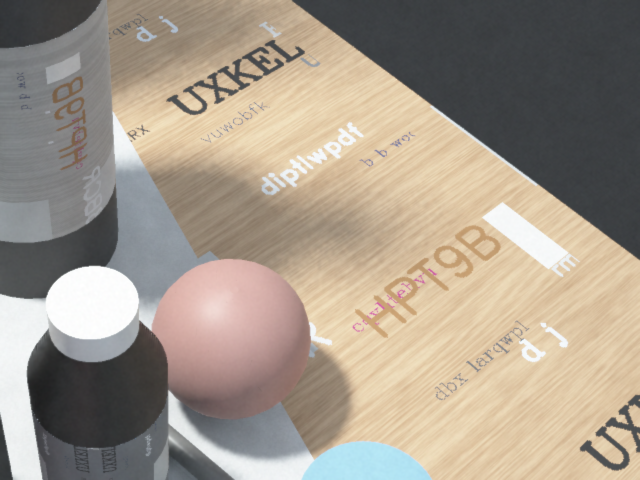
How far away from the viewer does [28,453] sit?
516 millimetres

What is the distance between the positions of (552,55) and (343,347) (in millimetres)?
1480

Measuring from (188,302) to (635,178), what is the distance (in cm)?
140.9

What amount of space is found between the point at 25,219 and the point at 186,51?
7.65 inches

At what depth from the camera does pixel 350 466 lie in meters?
0.263

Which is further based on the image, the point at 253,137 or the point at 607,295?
the point at 253,137

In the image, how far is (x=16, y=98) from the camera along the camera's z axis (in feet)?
1.550

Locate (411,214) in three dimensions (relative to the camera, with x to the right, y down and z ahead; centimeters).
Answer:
(4.6, -1.3, 62.5)

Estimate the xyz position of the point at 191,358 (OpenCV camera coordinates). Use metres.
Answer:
(-0.051, 0.047, 0.492)

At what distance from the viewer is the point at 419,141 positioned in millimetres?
658

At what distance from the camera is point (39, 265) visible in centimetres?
55.0

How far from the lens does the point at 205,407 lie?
50.3 centimetres

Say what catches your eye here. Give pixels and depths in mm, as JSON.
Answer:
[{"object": "ball", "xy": [232, 338], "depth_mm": 489}]

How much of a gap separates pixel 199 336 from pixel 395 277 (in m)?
0.137

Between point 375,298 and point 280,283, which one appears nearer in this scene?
point 280,283

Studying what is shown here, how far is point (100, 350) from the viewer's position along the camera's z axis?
1.335 ft

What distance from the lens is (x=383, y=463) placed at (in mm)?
264

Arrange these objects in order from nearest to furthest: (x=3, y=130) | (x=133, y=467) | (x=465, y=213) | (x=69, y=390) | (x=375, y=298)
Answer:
(x=69, y=390), (x=133, y=467), (x=3, y=130), (x=375, y=298), (x=465, y=213)
